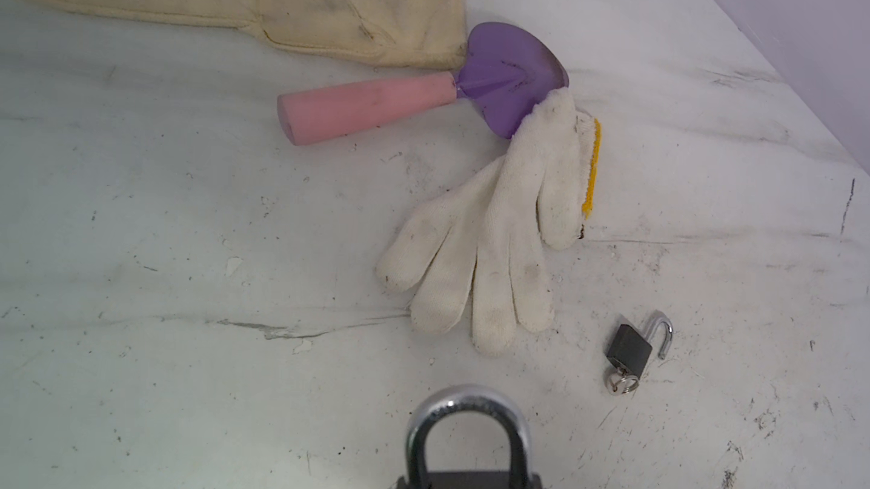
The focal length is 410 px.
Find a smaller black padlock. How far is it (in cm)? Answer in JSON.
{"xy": [627, 352], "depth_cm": 30.8}
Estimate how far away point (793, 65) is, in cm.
43.0
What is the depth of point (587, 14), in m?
0.333
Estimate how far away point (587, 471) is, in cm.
29.9
